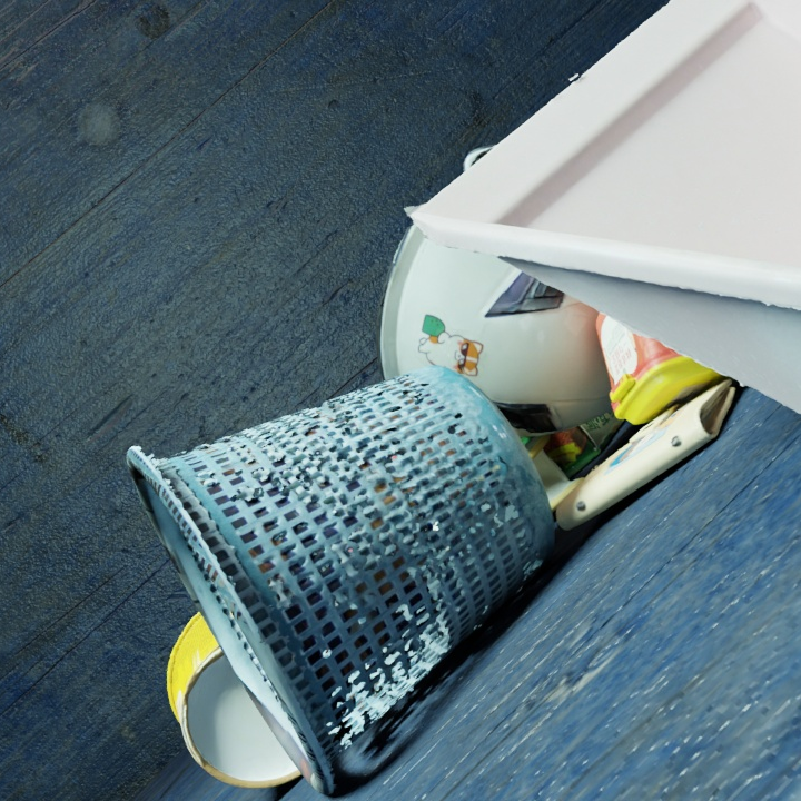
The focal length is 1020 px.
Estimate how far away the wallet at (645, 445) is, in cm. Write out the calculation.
Edges: (555, 515), (736, 394)
True size: about 13.2 cm
Apparent size = sqrt((736 - 555)^2 + (515 - 394)^2) = 218 px
Distance = focal length * true size / apparent size = 1020 * 13.2 / 218 = 61.8 cm
